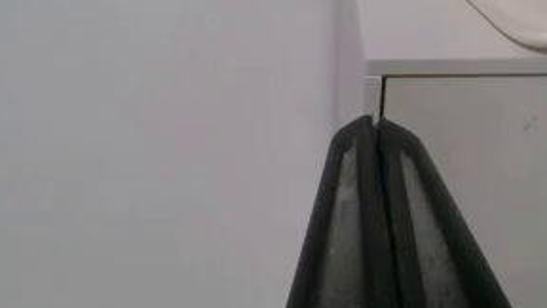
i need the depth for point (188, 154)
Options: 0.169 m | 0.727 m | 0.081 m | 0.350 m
0.727 m

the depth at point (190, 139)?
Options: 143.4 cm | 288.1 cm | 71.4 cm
71.4 cm

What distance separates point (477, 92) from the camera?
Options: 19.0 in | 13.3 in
13.3 in

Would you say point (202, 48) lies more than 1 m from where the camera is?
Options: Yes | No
No

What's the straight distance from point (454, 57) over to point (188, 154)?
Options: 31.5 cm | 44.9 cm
44.9 cm

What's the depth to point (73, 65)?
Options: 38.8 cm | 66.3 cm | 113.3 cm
66.3 cm

